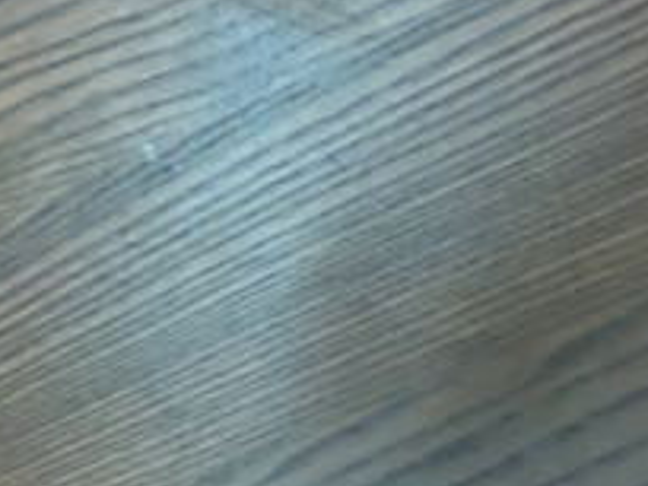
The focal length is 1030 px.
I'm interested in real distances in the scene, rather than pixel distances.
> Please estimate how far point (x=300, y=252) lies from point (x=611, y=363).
8.8 cm.
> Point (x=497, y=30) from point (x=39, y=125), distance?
12.7 cm.
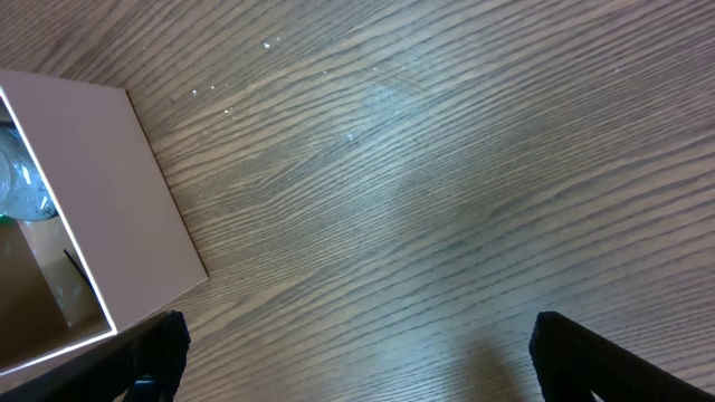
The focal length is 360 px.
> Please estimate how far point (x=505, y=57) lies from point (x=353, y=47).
11.0 cm.
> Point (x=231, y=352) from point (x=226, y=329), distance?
2.3 cm.
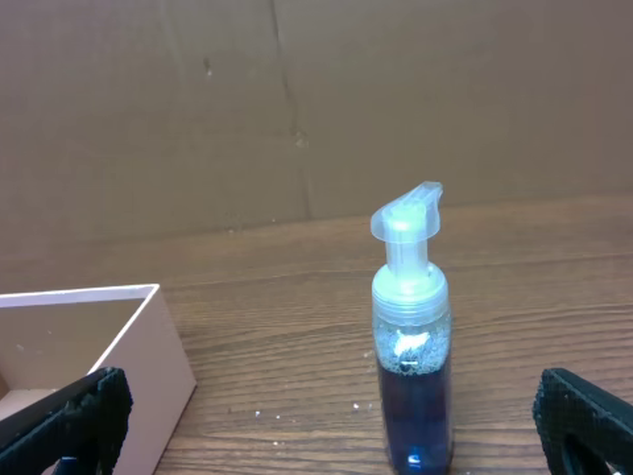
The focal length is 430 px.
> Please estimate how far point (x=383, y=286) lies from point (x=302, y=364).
16.9 cm.
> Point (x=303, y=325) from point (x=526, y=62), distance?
41.2 cm.
